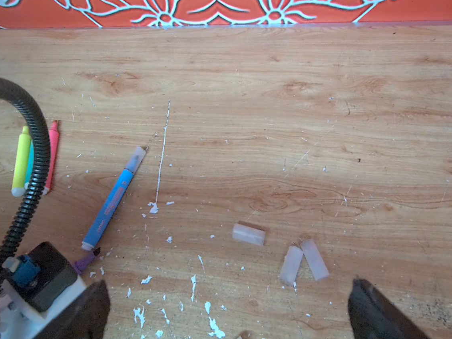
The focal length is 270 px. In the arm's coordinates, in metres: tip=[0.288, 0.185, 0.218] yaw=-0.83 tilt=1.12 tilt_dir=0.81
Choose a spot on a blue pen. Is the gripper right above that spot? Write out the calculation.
Blue pen: pixel (113, 199)
Going straight down, the gripper lands at: (256, 335)
Offset right in the image ≈ -0.168 m
Offset up in the image ≈ 0.133 m
Image right, in the arm's axes = (cos(yaw), sin(yaw)) = (cos(-0.83), sin(-0.83)) = (0.675, -0.738)
Image up, in the arm's axes = (-sin(yaw), cos(yaw)) = (0.738, 0.675)
Move = offset right × image right + offset up × image up = -0.168 × (0.675, -0.738) + 0.133 × (0.738, 0.675) = (-0.015, 0.214) m
New position = tip + move = (0.288, 0.185) + (-0.015, 0.214) = (0.273, 0.399) m
Distance to move = √((-0.015)² + 0.214²) = 0.215 m
Lined up (within 0.02 m)? 0.215 ≥ 0.02, so no
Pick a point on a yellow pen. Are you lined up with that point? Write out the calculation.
Yellow pen: pixel (21, 161)
Going straight down, the gripper lands at: (256, 335)
Offset right in the image ≈ -0.317 m
Offset up in the image ≈ 0.194 m
Image right, in the arm's axes = (cos(yaw), sin(yaw)) = (cos(-0.83), sin(-0.83)) = (0.675, -0.738)
Image up, in the arm's axes = (-sin(yaw), cos(yaw)) = (0.738, 0.675)
Move = offset right × image right + offset up × image up = -0.317 × (0.675, -0.738) + 0.194 × (0.738, 0.675) = (-0.071, 0.365) m
New position = tip + move = (0.288, 0.185) + (-0.071, 0.365) = (0.217, 0.550) m
Distance to move = √((-0.071)² + 0.365²) = 0.372 m
Lined up (within 0.02 m)? 0.372 ≥ 0.02, so no
